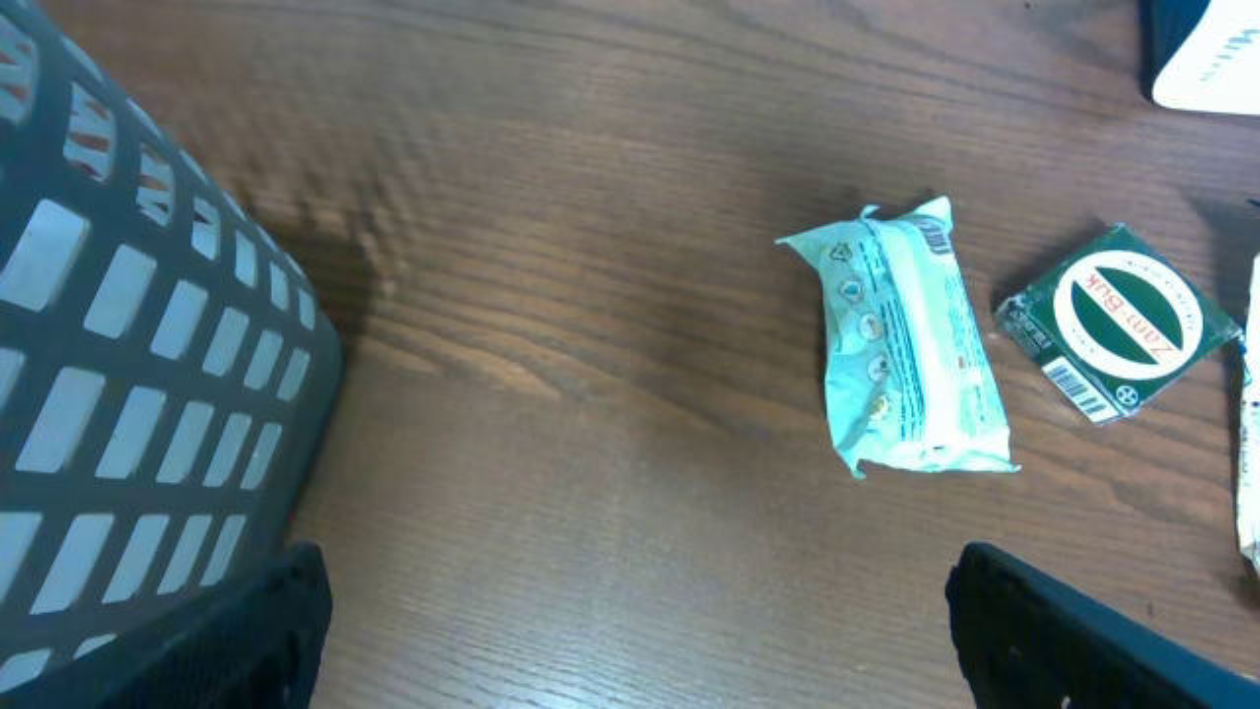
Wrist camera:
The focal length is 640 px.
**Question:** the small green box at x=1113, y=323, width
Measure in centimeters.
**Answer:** 6.4

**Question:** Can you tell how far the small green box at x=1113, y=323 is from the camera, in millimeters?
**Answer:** 260

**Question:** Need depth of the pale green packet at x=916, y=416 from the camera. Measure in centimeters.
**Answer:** 24.7

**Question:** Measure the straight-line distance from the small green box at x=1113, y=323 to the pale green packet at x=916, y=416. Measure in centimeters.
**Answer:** 9.5

